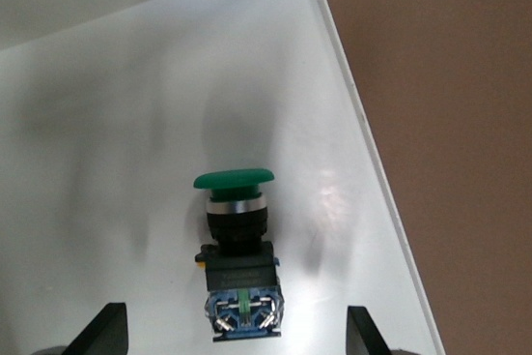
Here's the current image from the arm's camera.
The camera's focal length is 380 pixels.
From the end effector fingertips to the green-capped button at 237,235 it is 3.6 centimetres.
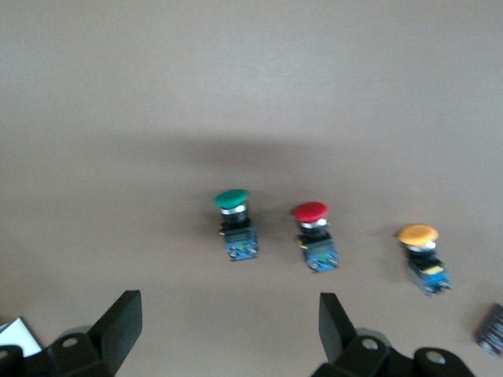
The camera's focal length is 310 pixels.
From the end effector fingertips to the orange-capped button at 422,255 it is 28.4 centimetres.
